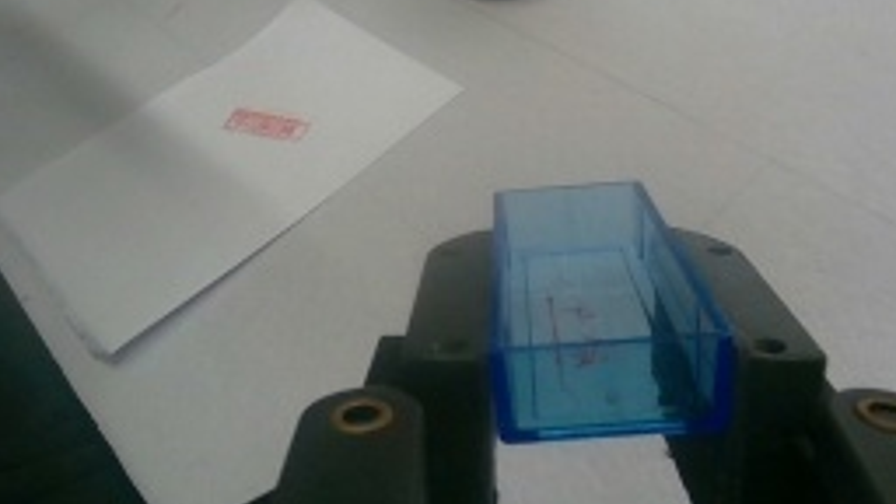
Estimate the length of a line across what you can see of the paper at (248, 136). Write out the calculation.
Real size ≈ 14.8 cm
Opposite edges: (50, 280), (379, 43)
Size in pixels = √((379 − 50)² + (280 − 43)²) = 405 px
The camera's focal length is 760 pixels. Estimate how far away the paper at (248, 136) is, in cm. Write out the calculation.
Distance = focal length × real size ÷ size in pixels = 760 × 14.8 ÷ 405 = 27.8 cm
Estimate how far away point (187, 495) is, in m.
0.20
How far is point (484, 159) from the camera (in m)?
0.26
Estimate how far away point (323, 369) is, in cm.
21.9
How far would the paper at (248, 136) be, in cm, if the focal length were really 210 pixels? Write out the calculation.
Distance = focal length × real size ÷ size in pixels = 210 × 14.8 ÷ 405 = 7.7 cm
